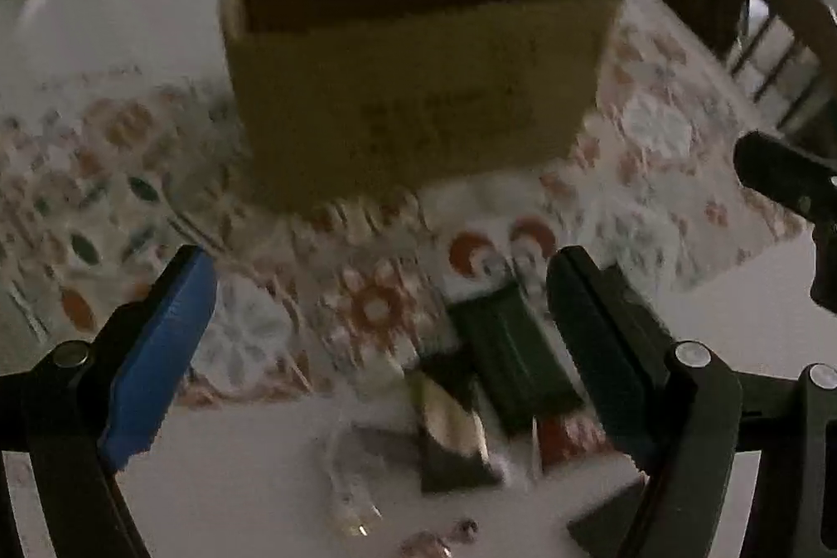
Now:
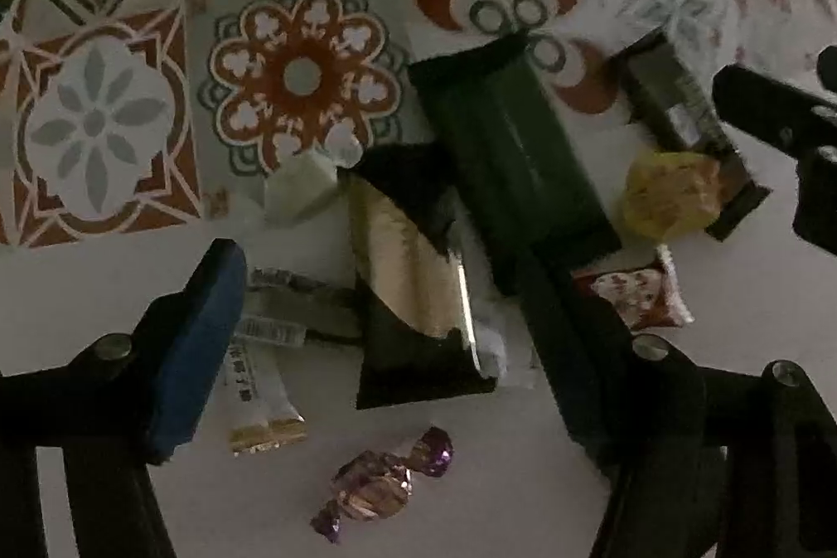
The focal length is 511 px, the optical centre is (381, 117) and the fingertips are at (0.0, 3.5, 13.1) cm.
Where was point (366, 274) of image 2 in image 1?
[422, 421]
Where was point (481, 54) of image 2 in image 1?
[491, 295]
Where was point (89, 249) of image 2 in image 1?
[229, 412]
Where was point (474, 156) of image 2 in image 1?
[487, 355]
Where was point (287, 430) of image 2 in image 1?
[371, 521]
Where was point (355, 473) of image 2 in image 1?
[415, 546]
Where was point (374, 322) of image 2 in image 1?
[428, 451]
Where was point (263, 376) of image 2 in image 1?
[356, 488]
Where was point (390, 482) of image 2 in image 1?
[438, 551]
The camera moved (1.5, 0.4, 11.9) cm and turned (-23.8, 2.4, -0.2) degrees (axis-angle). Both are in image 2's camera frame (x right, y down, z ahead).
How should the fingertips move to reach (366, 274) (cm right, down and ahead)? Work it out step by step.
In image 1: (422, 421)
Lens distortion: too large to triangulate
Estimated depth: about 14.9 cm
Right of the camera = (x - centre x) * depth / focal length = (366 - 381) * 14.9 / 511 = -0.4 cm
Down from the camera = (y - centre y) * depth / focal length = (274 - 117) * 14.9 / 511 = 4.6 cm
Offset = (right, down, depth) - fingertips = (-0.4, 4.6, 14.9) - (0.0, 3.5, 13.1) = (-0.4, 1.1, 1.8) cm
Would closing now pinch that exact spot? maybe
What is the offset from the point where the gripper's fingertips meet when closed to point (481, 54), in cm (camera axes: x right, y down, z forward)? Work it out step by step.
In image 1: (491, 295)
Lens distortion: too large to triangulate
Estimated depth: about 18.8 cm
Right of the camera = (x - centre x) * depth / focal length = (481 - 381) * 18.8 / 511 = 3.7 cm
Down from the camera = (y - centre y) * depth / focal length = (54 - 117) * 18.8 / 511 = -2.3 cm
Offset = (right, down, depth) - fingertips = (3.7, -2.3, 18.8) - (0.0, 3.5, 13.1) = (3.7, -5.8, 5.7) cm
Would closing now pinch that exact spot? no
